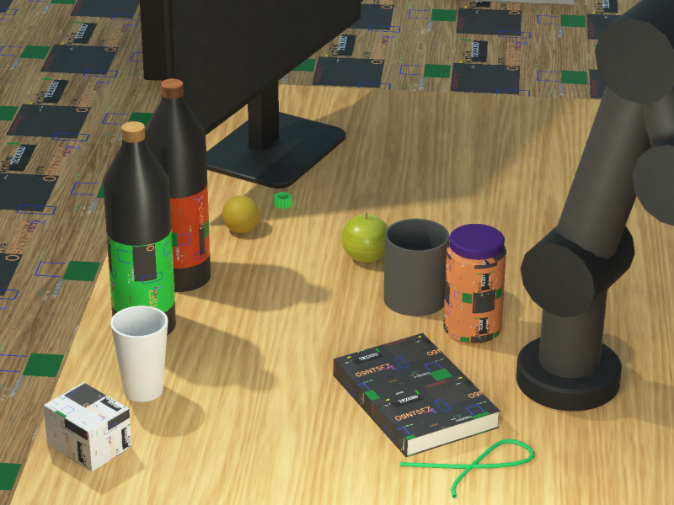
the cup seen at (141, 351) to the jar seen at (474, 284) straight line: 0.46 meters
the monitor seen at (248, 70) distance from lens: 2.88 meters
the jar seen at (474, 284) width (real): 0.08 meters
